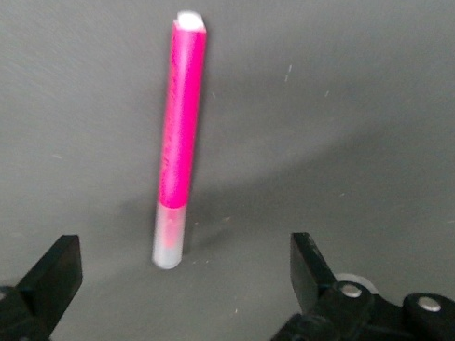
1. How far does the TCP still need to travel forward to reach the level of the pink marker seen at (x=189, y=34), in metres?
0.021 m
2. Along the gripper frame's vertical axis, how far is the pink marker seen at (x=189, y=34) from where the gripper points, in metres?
up 0.103 m
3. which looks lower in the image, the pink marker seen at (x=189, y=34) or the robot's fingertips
the robot's fingertips
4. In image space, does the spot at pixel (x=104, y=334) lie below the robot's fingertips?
yes
